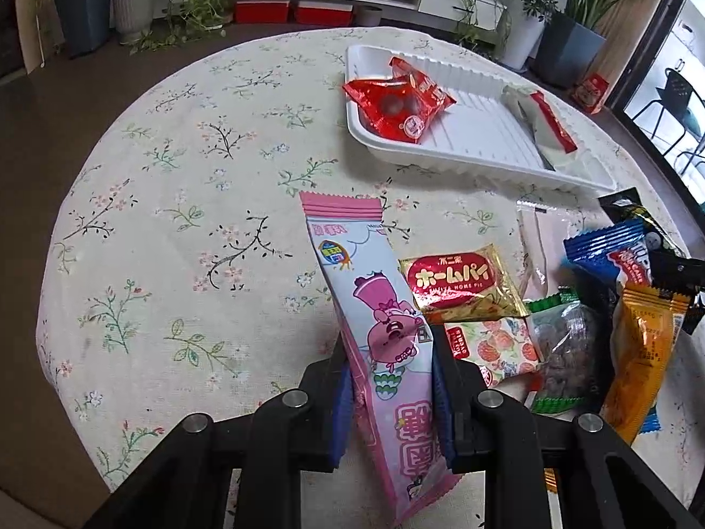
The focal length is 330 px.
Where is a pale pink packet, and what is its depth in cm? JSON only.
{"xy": [385, 332], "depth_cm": 10.1}
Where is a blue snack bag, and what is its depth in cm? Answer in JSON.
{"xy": [612, 254], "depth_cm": 17.1}
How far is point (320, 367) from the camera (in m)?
0.10
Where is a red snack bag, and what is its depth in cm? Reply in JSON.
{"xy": [400, 106], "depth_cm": 24.7}
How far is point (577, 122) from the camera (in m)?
0.44
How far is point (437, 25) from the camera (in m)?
1.94
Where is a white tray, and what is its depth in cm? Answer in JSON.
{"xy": [477, 138], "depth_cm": 31.3}
